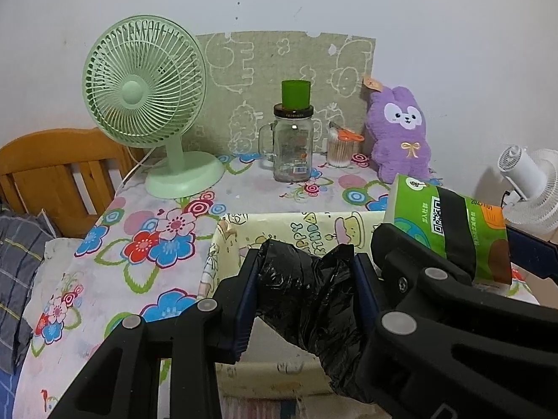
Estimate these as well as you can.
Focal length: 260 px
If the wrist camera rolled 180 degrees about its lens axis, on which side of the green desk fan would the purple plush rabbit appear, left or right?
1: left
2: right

1: left

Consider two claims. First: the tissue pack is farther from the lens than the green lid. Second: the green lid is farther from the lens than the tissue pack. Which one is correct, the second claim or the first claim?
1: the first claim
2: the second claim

2: the second claim

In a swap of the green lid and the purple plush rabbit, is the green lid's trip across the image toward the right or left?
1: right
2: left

1: right

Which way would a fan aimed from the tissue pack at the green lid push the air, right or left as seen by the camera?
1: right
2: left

2: left

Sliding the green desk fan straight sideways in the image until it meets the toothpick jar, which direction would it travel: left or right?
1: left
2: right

2: right

